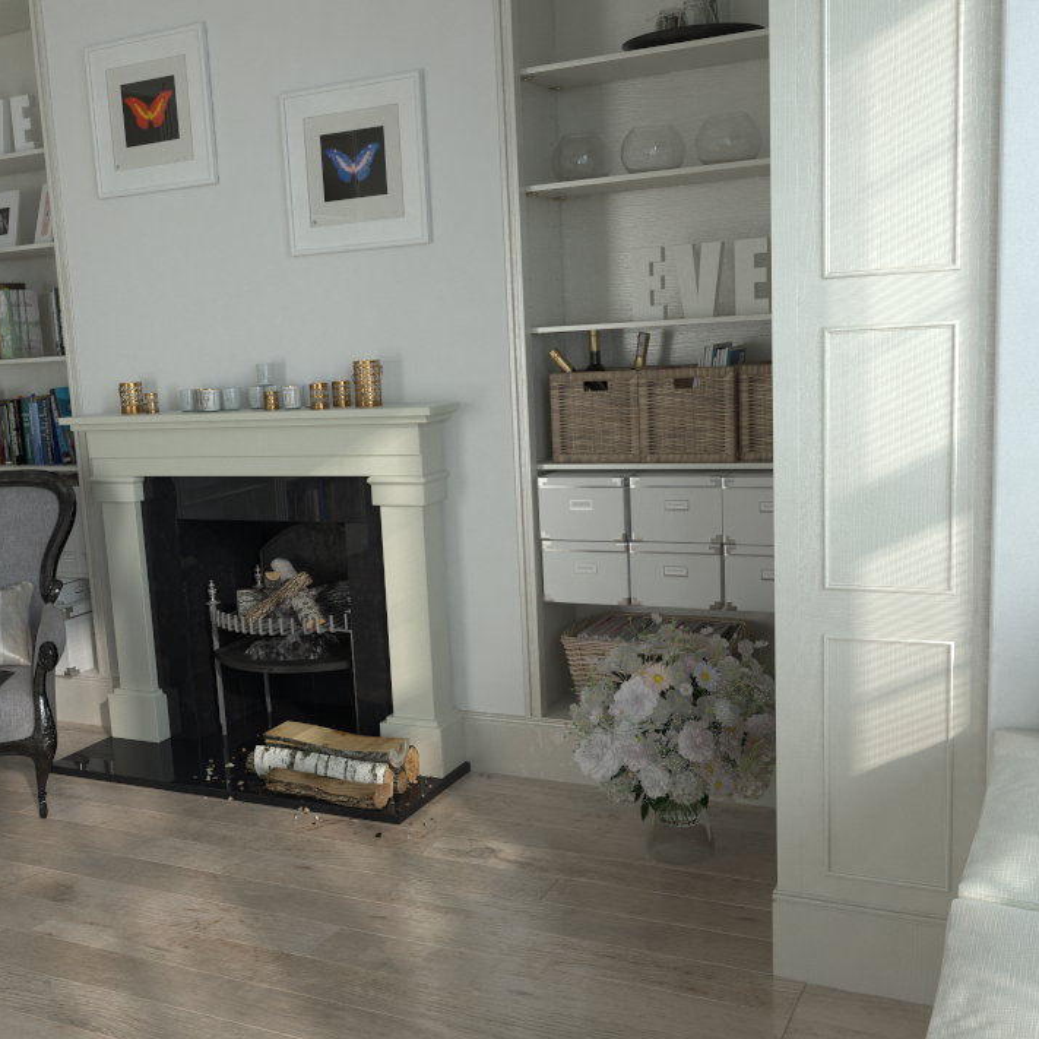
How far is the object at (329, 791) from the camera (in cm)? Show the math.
Opposite edges: (265, 787), (393, 789)
Actual span ~ 38.6 cm
Span in the image = sqrt((393 - 265)**2 + (789 - 787)**2) = 128 px
Focal length ~ 1300 px
Distance = focal length * actual span / span in the image = 1300 * 38.6 / 128 = 392.0 cm
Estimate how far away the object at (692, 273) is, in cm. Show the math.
Opposite edges: (632, 282), (769, 274)
Actual span ~ 39.4 cm
Span in the image = sqrt((769 - 632)**2 + (282 - 274)**2) = 137 px
Distance = focal length * actual span / span in the image = 1300 * 39.4 / 137 = 373.9 cm
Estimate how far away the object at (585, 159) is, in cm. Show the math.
Opposite edges: (551, 159), (611, 159)
Actual span ~ 17.7 cm
Span in the image = 611 - 551 = 60 px
Distance = focal length * actual span / span in the image = 1300 * 17.7 / 60 = 383.5 cm
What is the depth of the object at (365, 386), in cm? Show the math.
Opposite edges: (366, 360), (367, 408)
Actual span ~ 14.8 cm
Span in the image = sqrt((367 - 366)**2 + (408 - 360)**2) = 48 px
Distance = focal length * actual span / span in the image = 1300 * 14.8 / 48 = 400.8 cm
